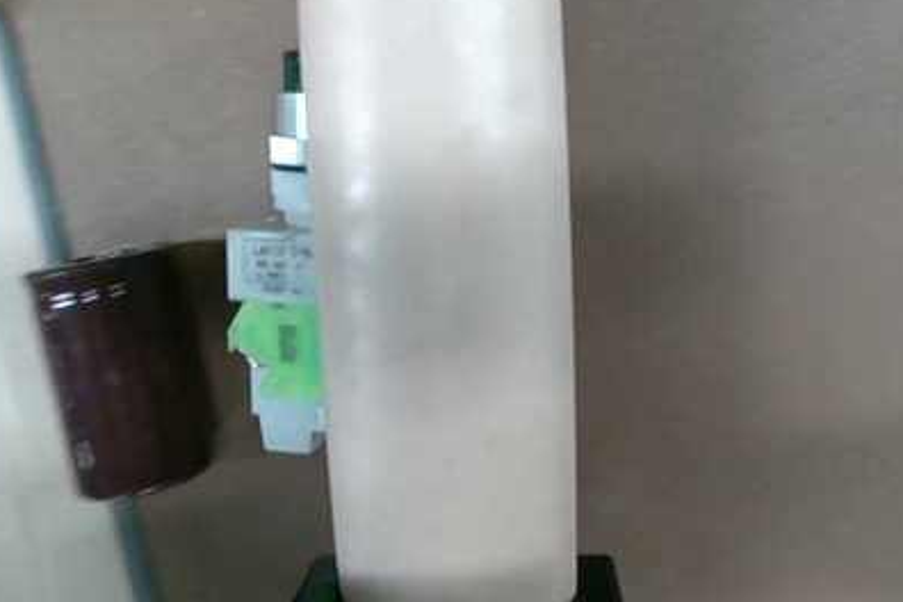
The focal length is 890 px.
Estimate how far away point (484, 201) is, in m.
0.12
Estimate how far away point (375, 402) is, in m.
0.13
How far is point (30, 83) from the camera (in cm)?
20.0
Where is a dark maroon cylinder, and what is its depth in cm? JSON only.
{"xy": [117, 331], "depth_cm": 18.1}
